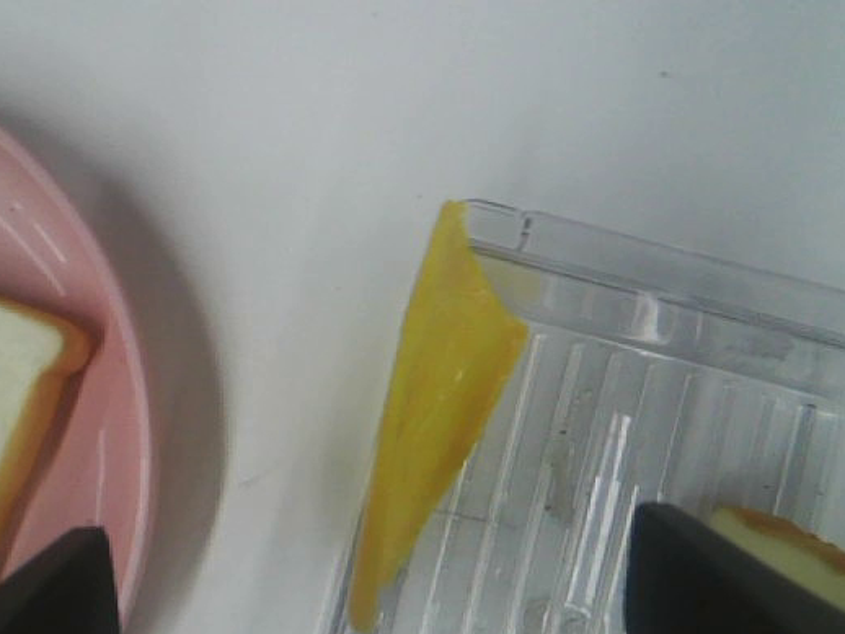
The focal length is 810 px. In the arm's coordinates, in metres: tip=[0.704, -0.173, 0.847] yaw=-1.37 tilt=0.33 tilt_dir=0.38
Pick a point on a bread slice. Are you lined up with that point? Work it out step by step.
Bread slice: pixel (15, 354)
Spot straight below the gripper: (364, 520)
Offset right in the image ≈ -0.088 m
Offset up in the image ≈ 0.029 m
Image right, in the arm's axes = (cos(yaw), sin(yaw)) = (cos(-1.37), sin(-1.37)) = (0.199, -0.980)
Image up, in the arm's axes = (-sin(yaw), cos(yaw)) = (0.980, 0.199)
Move = offset right · image right + offset up · image up = -0.088 · (0.199, -0.980) + 0.029 · (0.980, 0.199) = (0.011, 0.092) m
Goal = tip + move = (0.704, -0.173) + (0.011, 0.092) = (0.715, -0.081) m
Length of the move = √(0.011² + 0.092²) = 0.093 m
Lined up (within 0.02 m)? 0.093 ≥ 0.02, so no
